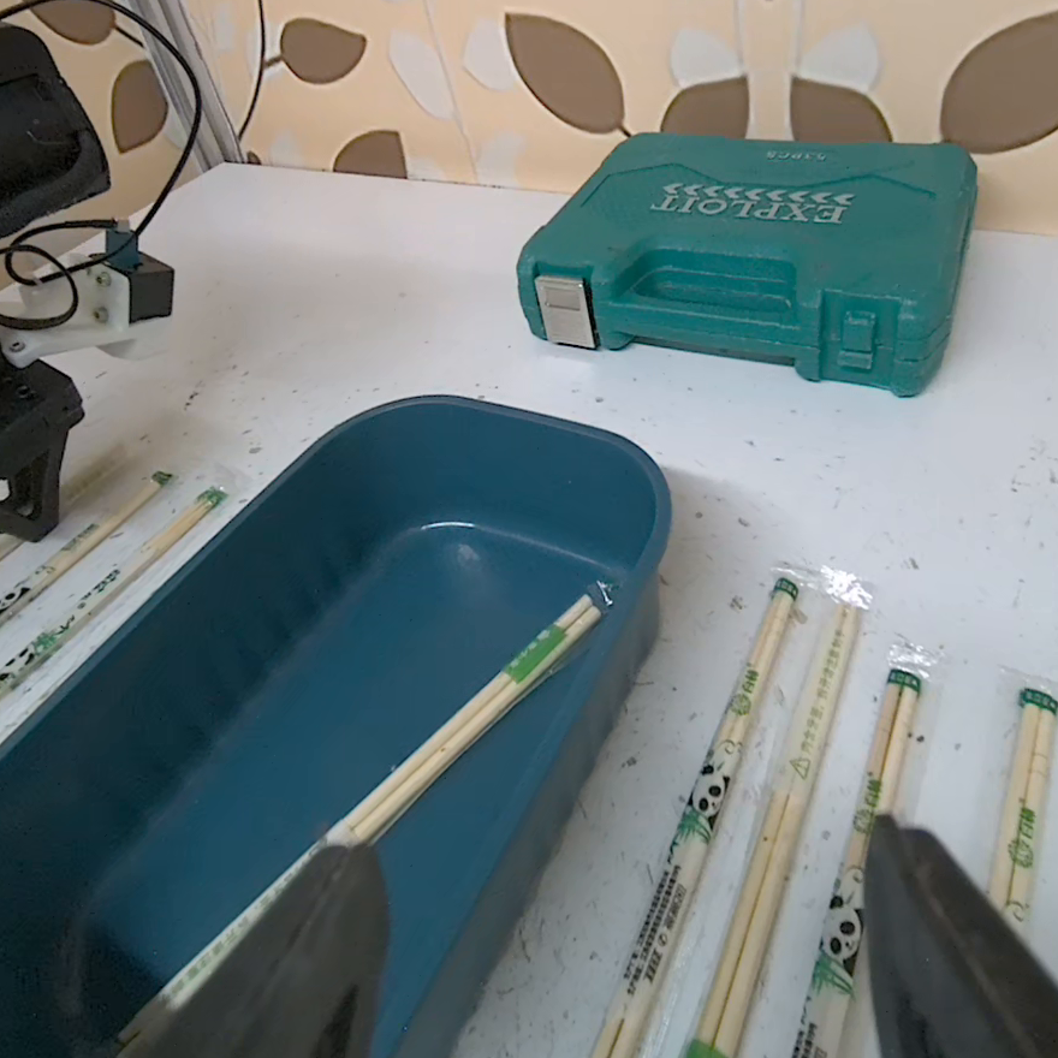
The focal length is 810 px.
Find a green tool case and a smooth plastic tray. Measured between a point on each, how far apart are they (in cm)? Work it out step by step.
Green tool case: at (786, 253), depth ~ 44.0 cm
Smooth plastic tray: at (450, 513), depth ~ 38.4 cm
Gap across the image ~ 21.4 cm
Depth gap = 44.0 - 38.4 = 5.6 cm
Distance = sqrt(gap across the image**2 + depth gap**2) = sqrt(21.4**2 + 5.6**2) = 22.1 cm
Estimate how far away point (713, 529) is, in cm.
37.3
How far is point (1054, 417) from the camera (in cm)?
39.6
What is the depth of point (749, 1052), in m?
0.227
